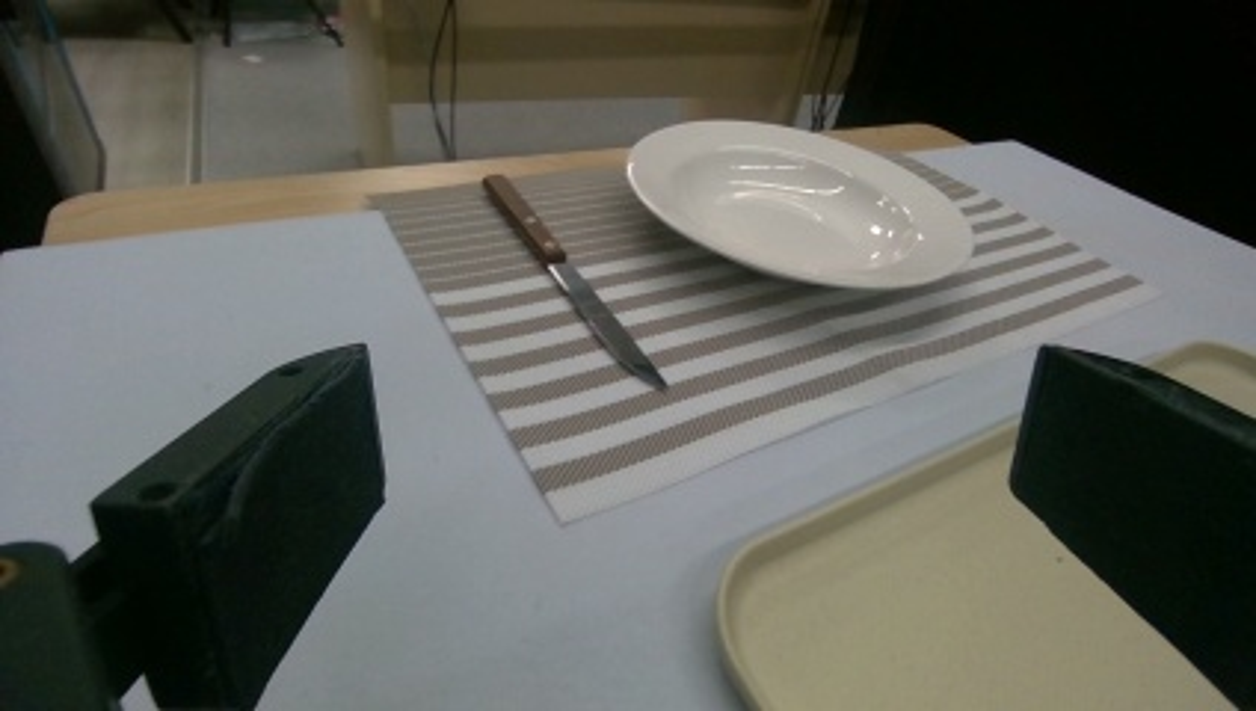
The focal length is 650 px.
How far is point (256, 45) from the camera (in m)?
2.63
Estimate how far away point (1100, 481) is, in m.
0.08
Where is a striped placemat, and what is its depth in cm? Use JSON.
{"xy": [777, 354], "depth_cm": 32.2}
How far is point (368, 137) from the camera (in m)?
1.60
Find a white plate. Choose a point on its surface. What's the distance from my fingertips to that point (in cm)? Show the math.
Where the fingertips would meet: pixel (685, 367), depth: about 11.2 cm
White plate: pixel (792, 199), depth: about 44.7 cm
Ahead = object depth - fingertip depth = 44.7 - 11.2 = 33.5 cm
Right of the fingertips: about 10.4 cm
Down from the fingertips: about -11.0 cm
Distance = sqrt(ahead^2 + right^2 + down^2) = sqrt(33.5^2 + 10.4^2 + (-11.0)^2) = 36.8 cm
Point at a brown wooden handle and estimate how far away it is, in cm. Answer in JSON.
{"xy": [516, 211], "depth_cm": 38.3}
